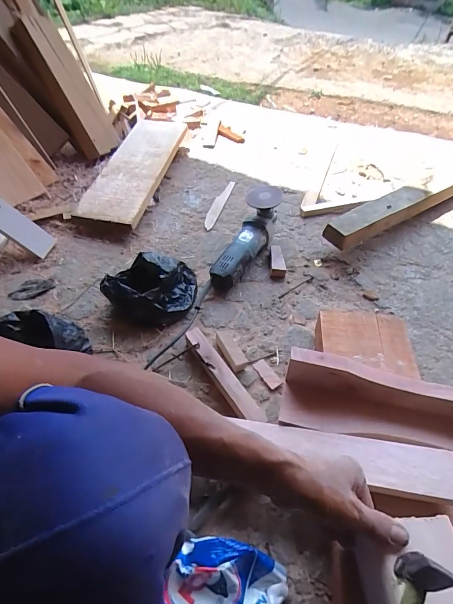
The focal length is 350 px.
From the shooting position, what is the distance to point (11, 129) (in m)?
0.95

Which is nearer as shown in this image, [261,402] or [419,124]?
[261,402]

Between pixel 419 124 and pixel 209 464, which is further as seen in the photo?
pixel 419 124

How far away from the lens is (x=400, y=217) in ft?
2.82

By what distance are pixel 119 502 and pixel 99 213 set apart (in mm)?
841

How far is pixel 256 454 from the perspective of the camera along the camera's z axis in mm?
339

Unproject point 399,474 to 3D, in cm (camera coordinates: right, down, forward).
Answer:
(21.4, 21.4, 43.7)

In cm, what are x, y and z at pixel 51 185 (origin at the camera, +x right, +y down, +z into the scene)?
(-49.3, -32.8, 99.2)

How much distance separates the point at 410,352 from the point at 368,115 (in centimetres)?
149.9

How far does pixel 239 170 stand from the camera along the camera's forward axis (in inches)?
44.01

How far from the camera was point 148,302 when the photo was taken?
0.69 m

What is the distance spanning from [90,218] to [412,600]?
2.936 ft

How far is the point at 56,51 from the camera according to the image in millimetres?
983

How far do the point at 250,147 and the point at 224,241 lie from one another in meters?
0.47

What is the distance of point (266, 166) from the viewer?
1115 mm

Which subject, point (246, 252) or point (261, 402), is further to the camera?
point (246, 252)

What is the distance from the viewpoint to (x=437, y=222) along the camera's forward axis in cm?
93.6

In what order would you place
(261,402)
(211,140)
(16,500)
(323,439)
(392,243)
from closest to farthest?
(16,500) < (323,439) < (261,402) < (392,243) < (211,140)

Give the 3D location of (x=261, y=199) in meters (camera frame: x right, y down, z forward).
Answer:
(0.080, -0.238, 0.820)

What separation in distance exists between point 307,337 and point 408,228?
46.1 cm

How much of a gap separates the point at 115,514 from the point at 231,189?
3.252ft

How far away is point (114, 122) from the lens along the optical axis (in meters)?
1.24

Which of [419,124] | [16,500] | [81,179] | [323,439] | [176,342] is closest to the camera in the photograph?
[16,500]
